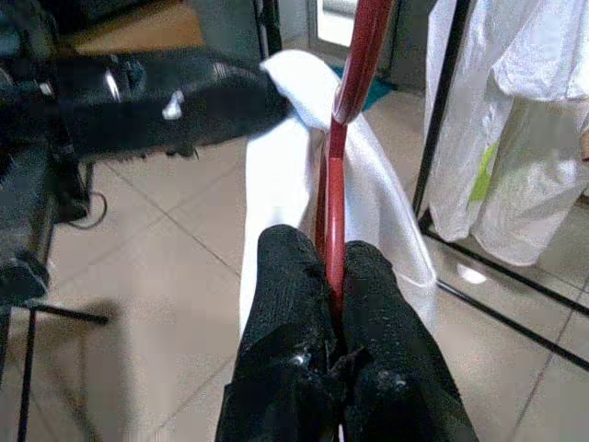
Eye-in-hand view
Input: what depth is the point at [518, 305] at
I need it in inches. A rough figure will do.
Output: About 36 inches.
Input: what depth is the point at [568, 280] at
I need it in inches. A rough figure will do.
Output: About 37 inches.
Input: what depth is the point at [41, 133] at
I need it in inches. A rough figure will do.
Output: About 4 inches.
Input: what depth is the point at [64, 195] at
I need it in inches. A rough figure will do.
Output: About 5 inches.
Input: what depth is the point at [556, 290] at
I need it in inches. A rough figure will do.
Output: About 36 inches.
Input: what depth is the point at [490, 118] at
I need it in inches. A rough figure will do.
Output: About 24 inches.
